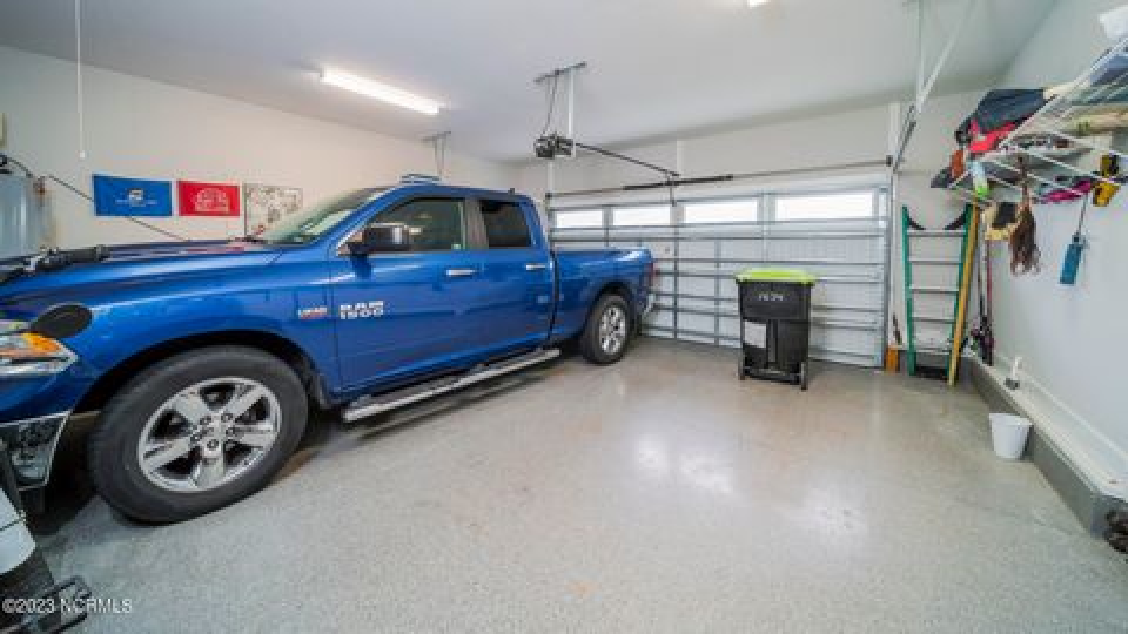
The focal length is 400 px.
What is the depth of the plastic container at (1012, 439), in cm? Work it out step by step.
Opposite edges: (1010, 413), (1011, 460)
Physical span: about 29.4 cm
Span in the image = sqrt((1011 - 1010)^2 + (460 - 413)^2) = 47 px
Distance = focal length * physical span / span in the image = 400 * 29.4 / 47 = 250.2 cm
